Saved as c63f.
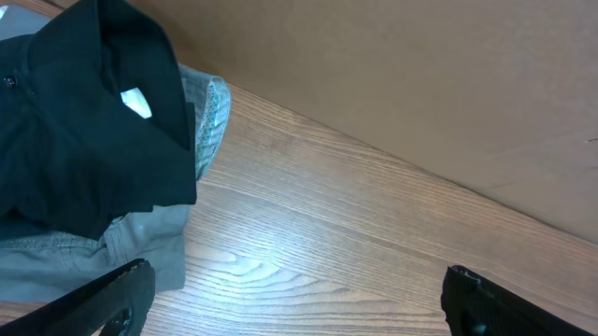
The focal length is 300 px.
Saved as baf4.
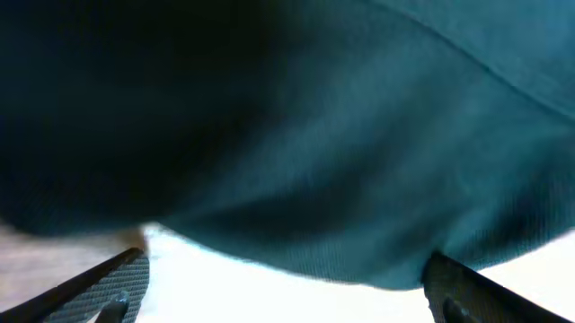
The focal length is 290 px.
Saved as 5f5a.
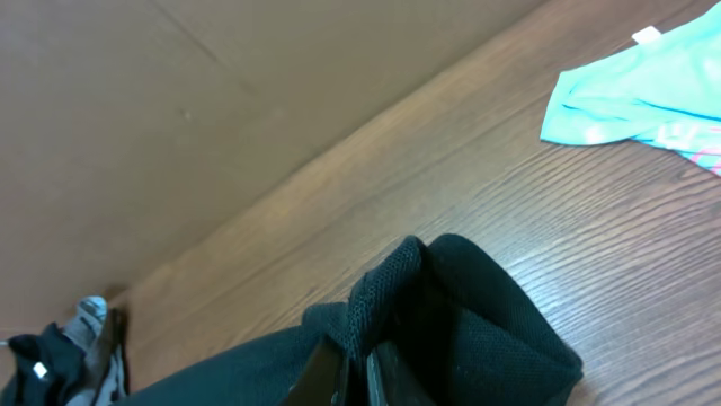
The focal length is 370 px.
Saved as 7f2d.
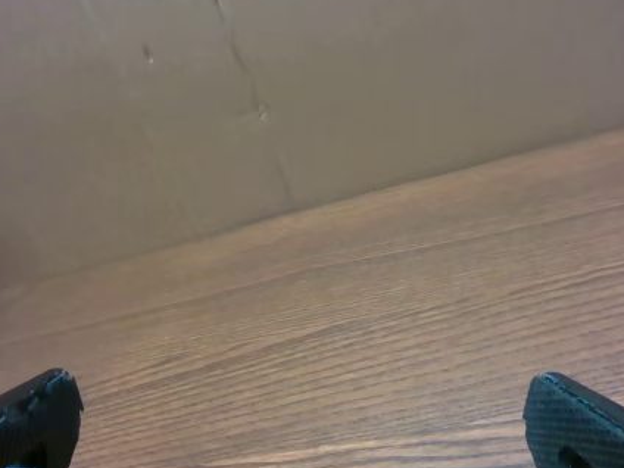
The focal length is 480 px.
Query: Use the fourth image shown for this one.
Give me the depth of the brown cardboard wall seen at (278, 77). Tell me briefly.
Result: 0.577m from the camera.
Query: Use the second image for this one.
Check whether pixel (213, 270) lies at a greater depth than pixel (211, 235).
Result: yes
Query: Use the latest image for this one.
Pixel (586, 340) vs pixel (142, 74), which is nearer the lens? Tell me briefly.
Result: Going with pixel (586, 340).
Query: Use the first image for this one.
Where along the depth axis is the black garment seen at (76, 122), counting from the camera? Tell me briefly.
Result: Around 0.273m.
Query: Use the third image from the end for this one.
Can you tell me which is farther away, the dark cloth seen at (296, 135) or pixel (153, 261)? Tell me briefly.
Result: Pixel (153, 261), I'd say.
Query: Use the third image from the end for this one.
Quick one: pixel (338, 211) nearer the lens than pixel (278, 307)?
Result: yes
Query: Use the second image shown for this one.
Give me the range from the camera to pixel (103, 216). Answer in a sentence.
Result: The camera is 0.081m from pixel (103, 216).
